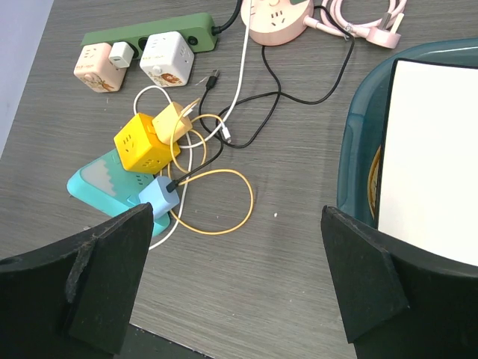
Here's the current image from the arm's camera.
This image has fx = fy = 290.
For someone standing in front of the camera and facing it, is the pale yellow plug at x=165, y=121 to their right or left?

Right

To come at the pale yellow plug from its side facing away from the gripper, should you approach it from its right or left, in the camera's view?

Left

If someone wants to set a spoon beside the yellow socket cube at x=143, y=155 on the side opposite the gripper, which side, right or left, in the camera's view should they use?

Left

